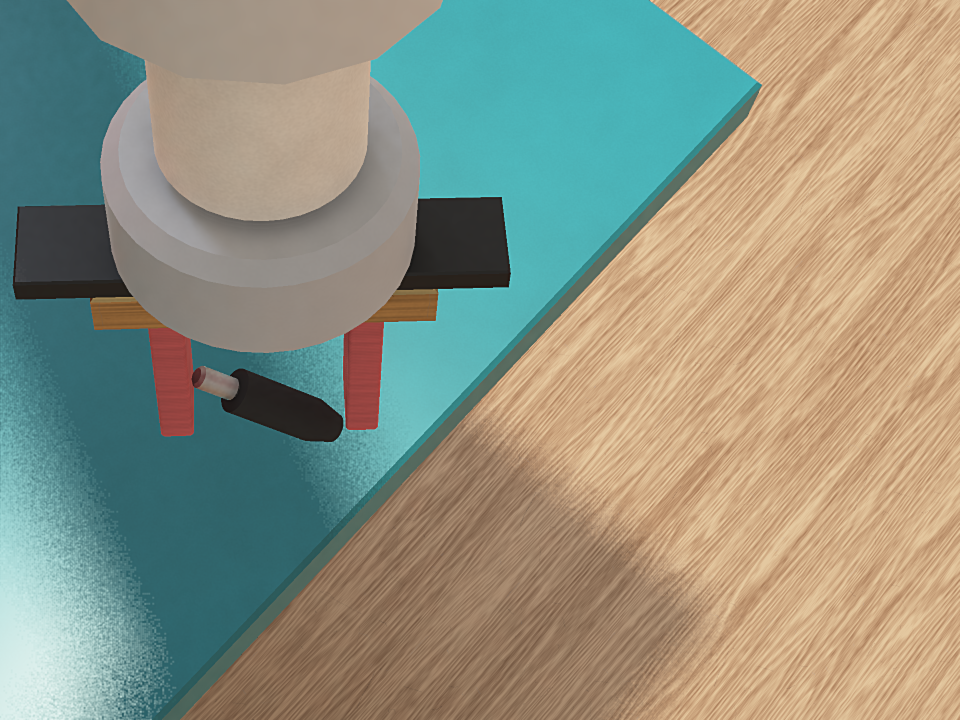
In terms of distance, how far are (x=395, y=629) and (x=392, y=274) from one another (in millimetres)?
944

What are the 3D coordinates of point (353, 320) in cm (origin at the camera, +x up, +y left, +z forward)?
(0.8, 2.6, 37.9)

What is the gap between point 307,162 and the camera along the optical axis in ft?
1.141

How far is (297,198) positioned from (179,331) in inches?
1.65

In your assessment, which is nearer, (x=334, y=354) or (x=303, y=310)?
(x=303, y=310)

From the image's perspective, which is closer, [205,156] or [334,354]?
[205,156]

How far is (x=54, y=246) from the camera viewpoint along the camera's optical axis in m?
0.391

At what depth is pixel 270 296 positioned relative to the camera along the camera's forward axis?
36.0 cm

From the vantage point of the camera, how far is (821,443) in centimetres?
140.2

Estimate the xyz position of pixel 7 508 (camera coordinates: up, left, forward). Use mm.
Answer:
(-50, 158, 627)

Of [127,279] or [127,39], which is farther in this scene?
[127,279]

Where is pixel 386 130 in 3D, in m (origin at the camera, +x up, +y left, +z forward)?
(0.046, 0.019, 0.377)

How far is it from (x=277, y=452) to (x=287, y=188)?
305mm

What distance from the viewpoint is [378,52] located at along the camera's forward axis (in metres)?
0.309

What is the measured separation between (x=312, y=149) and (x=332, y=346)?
32.4 centimetres

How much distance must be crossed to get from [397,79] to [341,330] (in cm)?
35.4

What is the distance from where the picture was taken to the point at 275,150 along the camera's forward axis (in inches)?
13.45

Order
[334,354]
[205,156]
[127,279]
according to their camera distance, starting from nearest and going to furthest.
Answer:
[205,156] < [127,279] < [334,354]

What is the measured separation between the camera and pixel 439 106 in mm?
715

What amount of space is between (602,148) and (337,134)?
378mm

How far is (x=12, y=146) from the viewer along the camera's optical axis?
68.5 centimetres

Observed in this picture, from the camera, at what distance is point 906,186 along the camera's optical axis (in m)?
1.507

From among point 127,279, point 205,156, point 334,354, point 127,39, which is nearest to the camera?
point 127,39
